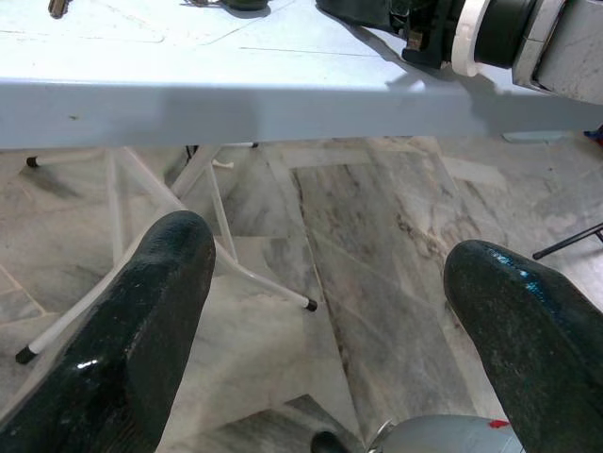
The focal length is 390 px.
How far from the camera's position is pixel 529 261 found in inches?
3.28

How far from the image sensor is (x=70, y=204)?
36.02 inches

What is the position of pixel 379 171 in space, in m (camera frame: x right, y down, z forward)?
(0.246, -0.192, 1.296)

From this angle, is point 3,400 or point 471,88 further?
point 3,400

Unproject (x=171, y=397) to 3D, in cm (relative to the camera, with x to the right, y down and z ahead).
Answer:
(-2.6, 3.3, 7.4)

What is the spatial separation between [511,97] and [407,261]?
884 mm

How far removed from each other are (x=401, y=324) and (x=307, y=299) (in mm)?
271

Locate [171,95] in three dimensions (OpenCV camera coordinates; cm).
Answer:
(-7.0, -6.9, 19.7)

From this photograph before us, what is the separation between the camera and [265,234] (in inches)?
40.53

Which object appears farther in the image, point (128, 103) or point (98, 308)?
point (128, 103)

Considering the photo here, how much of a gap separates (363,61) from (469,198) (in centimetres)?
123.2

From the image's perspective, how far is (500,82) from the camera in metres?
0.275

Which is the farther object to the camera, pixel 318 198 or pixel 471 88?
pixel 318 198

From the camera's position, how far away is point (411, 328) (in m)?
1.006

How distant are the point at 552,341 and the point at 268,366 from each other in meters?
0.848

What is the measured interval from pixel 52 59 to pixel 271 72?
0.358ft

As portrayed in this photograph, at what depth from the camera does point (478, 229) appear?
1.286 metres

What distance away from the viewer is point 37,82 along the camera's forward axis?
173 mm

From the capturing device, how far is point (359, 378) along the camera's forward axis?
89.6 cm

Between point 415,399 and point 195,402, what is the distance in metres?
0.502

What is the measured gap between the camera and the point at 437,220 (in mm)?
1254

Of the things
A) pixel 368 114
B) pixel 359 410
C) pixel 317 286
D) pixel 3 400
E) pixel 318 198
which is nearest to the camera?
pixel 368 114

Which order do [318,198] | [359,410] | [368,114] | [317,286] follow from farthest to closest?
1. [318,198]
2. [317,286]
3. [359,410]
4. [368,114]
